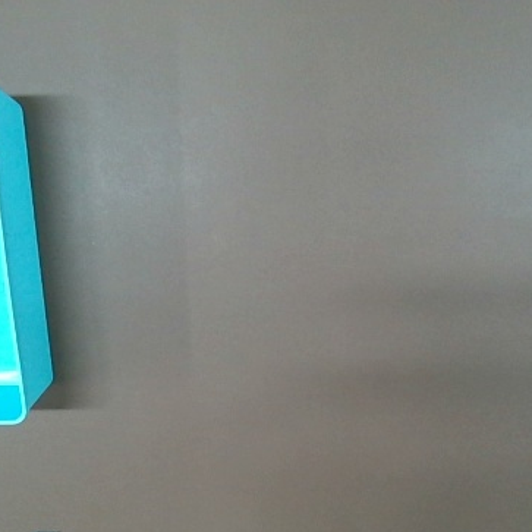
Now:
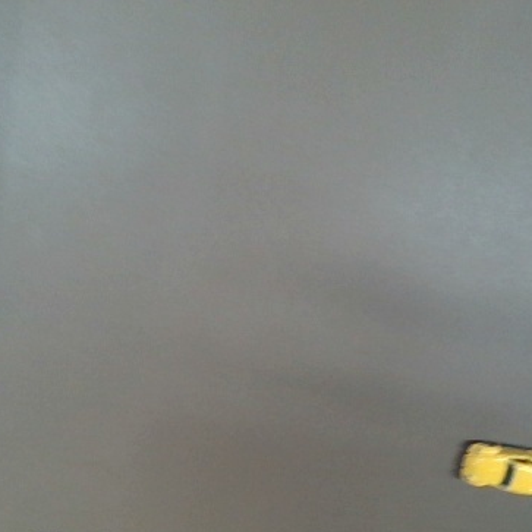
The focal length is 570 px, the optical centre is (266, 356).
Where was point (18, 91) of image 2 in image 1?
[183, 123]
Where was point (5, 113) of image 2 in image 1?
[176, 144]
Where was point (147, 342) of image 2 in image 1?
[324, 308]
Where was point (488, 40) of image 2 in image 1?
out of view
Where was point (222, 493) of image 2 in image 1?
[415, 433]
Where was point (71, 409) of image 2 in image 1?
[270, 382]
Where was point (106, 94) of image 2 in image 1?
[252, 105]
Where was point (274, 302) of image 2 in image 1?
[429, 247]
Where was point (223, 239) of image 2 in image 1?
[373, 202]
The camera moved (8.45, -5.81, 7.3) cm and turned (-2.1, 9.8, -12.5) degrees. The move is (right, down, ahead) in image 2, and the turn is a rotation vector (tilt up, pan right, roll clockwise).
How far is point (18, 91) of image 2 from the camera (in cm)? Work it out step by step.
In image 1: (183, 123)
Lens distortion: small
With the camera's turn undone = (183, 123) rotated by (2.1, -9.8, 12.5) degrees = (137, 66)
Parallax in x = 137 - 18 = 119 px
Pixels from centre = 137 - 266 = -129 px
Depth = (focal length * move right - pixels from centre * move ahead) / parallax = (570 * 8.45 - (-129) * 7.3) / 119 = (4816.5 - (-941.7)) / 119 = 5758.2 / 119 = 48.4 cm
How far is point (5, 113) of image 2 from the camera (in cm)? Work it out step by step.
In image 1: (176, 144)
Lens distortion: small
With the camera's turn undone = (176, 144) rotated by (2.1, -9.8, 12.5) degrees = (125, 86)
Parallax in x = 125 - 5 = 120 px
Pixels from centre = 125 - 266 = -141 px
Depth = (focal length * move right - pixels from centre * move ahead) / parallax = (570 * 8.45 - (-141) * 7.3) / 120 = (4816.5 - (-1029.3)) / 120 = 5845.8 / 120 = 48.7 cm
